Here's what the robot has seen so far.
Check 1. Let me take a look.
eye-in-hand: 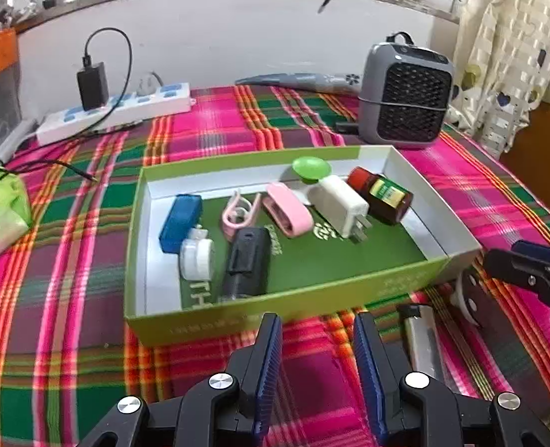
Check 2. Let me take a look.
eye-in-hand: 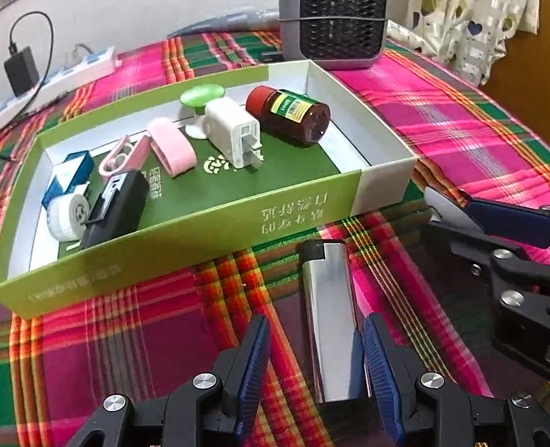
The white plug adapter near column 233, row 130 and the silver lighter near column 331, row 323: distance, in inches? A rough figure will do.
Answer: 5
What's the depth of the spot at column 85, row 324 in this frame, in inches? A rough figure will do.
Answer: 5
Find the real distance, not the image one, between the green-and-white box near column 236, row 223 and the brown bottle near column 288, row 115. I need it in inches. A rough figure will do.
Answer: 4
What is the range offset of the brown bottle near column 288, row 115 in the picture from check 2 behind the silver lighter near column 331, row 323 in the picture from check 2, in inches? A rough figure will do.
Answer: 3
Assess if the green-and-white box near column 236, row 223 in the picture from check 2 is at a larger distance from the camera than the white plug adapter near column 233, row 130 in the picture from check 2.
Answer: No.
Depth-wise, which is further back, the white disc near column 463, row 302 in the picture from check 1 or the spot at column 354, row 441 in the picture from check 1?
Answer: white disc near column 463, row 302 in the picture from check 1
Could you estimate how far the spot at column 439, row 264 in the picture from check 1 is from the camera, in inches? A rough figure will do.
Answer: 7
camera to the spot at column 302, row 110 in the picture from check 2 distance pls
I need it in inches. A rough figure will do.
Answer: 7
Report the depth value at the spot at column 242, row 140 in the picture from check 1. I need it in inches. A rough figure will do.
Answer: 14
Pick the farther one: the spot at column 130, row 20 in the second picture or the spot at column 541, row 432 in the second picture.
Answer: spot at column 130, row 20 in the second picture
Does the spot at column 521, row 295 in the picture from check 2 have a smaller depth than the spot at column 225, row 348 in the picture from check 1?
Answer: Yes.
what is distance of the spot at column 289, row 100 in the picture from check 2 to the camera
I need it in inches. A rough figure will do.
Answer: 8
